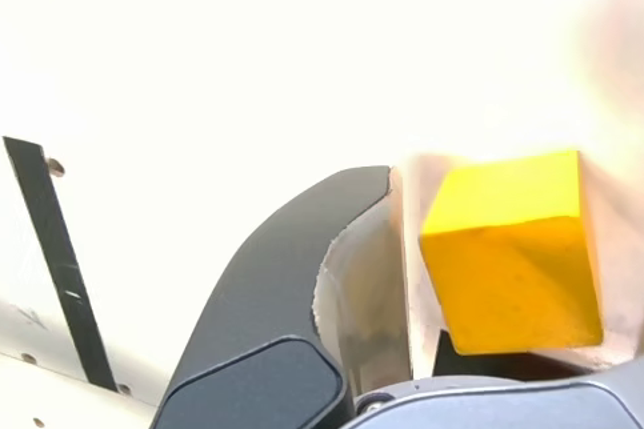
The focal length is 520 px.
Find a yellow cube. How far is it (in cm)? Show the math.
Pixel: (515, 249)
Endpoints: (427, 268), (591, 246)
Size in pixels = √((591 − 427)² + (268 − 246)²) = 165 px
Real size ≈ 3.8 cm
Distance = focal length × real size ÷ size in pixels = 520 × 3.8 ÷ 165 = 12.0 cm
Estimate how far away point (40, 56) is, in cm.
18.8
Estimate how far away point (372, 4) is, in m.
0.147
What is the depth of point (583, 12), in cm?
13.3
